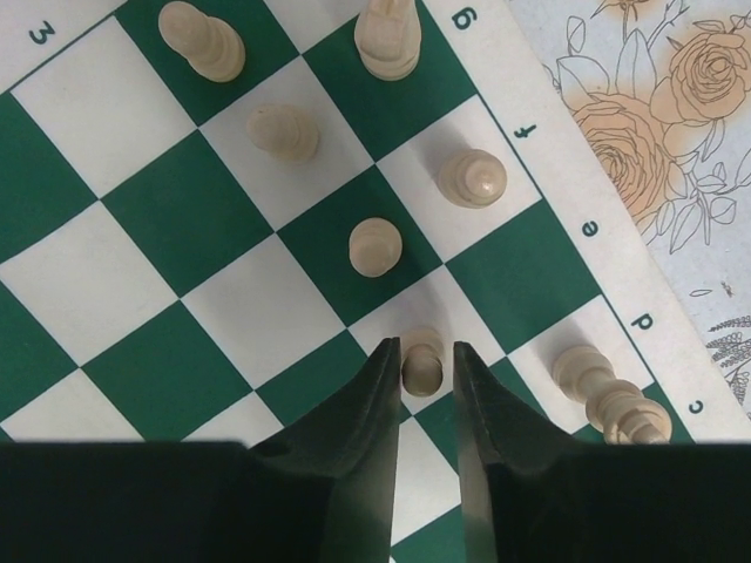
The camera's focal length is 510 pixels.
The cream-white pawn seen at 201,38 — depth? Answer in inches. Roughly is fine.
5 in

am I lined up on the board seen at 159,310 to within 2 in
no

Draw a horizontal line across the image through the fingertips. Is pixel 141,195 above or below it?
above

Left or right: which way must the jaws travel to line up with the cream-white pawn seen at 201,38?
left

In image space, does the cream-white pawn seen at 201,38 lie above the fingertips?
yes

